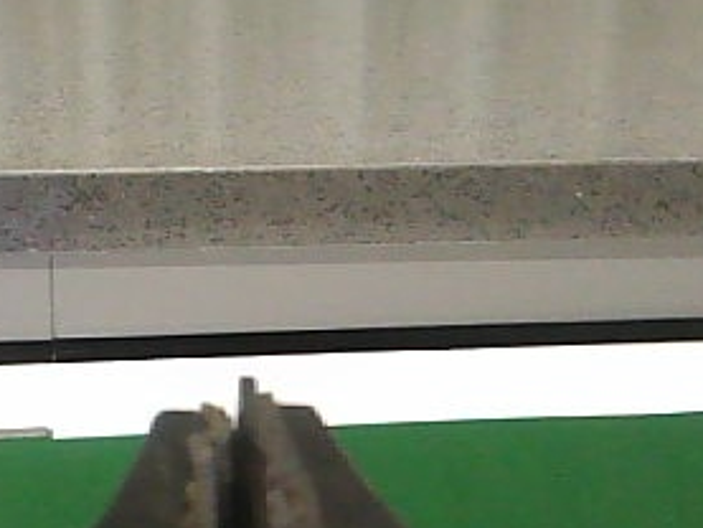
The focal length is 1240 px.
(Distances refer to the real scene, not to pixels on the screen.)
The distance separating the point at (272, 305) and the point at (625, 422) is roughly 22.5 cm.
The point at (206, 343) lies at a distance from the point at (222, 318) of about 1.5 cm.
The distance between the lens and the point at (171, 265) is 58.2 cm.
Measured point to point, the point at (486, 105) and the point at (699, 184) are 11.6 cm apart.
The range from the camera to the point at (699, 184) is 60.8 cm.
